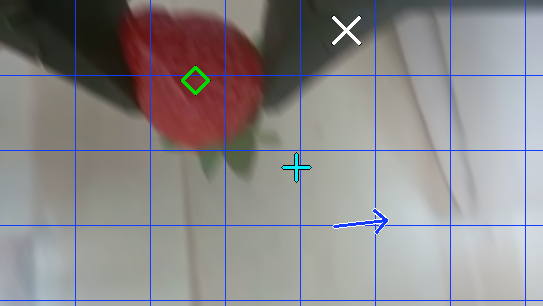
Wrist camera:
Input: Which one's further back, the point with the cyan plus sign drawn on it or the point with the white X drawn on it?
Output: the point with the cyan plus sign drawn on it
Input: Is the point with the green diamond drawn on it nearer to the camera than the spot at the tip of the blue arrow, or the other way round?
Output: the point with the green diamond drawn on it
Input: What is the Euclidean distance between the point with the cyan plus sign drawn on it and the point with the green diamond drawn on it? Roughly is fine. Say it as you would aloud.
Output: seven centimetres
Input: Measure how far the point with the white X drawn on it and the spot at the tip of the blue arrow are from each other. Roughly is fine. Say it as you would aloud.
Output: ten centimetres
